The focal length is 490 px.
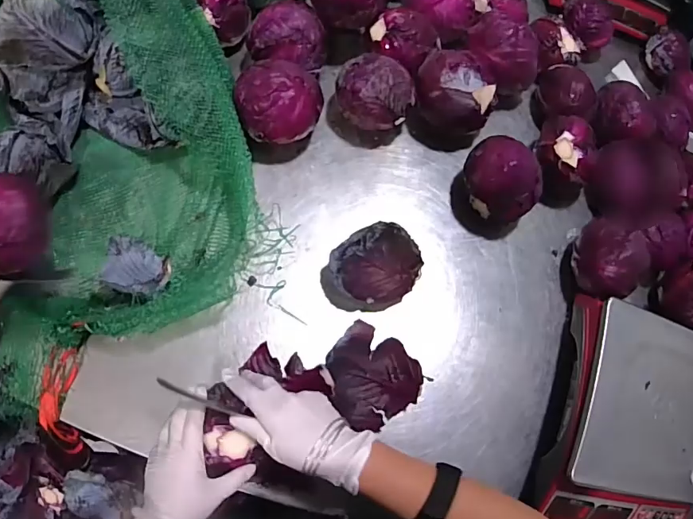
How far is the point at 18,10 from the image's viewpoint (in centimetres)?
46.4

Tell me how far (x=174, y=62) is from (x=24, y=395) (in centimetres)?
48.3

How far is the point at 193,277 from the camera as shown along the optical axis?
0.550 m

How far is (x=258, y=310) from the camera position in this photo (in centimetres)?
59.9

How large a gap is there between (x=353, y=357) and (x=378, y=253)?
13.5 cm

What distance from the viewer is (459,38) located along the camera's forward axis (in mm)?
722

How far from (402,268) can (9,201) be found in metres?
0.461

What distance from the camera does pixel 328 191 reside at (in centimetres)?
65.9

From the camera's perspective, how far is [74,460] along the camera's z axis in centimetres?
67.4

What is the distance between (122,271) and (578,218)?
2.185ft

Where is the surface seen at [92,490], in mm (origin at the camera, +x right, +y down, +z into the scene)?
(-401, 411, 689)

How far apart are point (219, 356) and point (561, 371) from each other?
45.8 cm

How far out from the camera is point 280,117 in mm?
591

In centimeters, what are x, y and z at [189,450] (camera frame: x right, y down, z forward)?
(-13.9, 18.5, 42.5)

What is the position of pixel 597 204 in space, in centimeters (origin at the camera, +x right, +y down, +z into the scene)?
(41.0, -7.6, 70.6)

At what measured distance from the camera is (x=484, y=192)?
0.605 meters

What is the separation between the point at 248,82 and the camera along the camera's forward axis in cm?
57.7

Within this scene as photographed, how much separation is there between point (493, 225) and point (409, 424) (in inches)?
10.84
